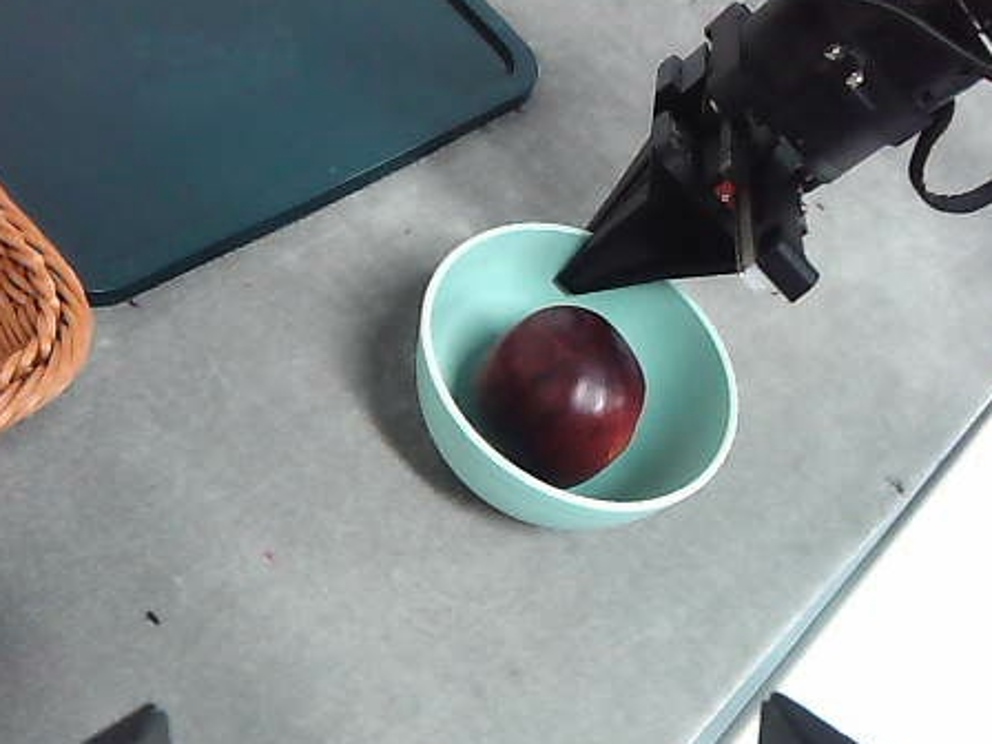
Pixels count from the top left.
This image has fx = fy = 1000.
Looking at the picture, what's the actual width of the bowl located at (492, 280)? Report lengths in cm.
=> About 11.7 cm.
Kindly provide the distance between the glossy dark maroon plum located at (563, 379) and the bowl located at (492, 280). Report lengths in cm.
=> Straight line: 6.7 cm.
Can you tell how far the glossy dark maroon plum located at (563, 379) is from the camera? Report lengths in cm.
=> Approximately 34.5 cm.
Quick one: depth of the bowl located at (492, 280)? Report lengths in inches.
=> Around 15.4 in.
